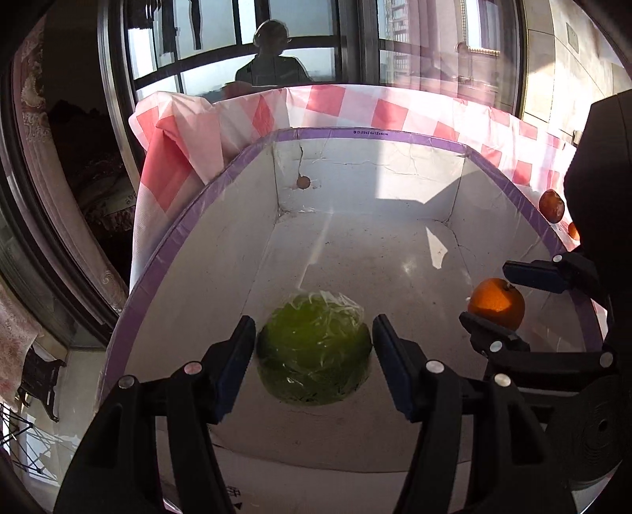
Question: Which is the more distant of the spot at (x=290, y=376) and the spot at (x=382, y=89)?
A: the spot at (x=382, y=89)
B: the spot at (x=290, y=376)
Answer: A

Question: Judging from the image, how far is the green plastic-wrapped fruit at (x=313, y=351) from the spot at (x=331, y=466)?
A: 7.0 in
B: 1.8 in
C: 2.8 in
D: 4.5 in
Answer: D

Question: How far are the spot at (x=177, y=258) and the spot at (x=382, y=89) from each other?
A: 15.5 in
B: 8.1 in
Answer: A

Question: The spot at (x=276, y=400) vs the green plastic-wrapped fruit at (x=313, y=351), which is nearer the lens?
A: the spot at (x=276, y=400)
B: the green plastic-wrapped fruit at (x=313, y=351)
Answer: B

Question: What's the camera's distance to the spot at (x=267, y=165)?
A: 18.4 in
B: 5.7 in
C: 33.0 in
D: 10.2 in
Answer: D

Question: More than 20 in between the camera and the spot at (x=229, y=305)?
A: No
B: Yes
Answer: A

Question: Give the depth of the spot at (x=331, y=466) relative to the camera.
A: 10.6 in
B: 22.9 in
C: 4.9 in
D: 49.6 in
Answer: C

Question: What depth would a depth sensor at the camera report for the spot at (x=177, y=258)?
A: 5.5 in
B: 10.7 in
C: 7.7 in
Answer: A

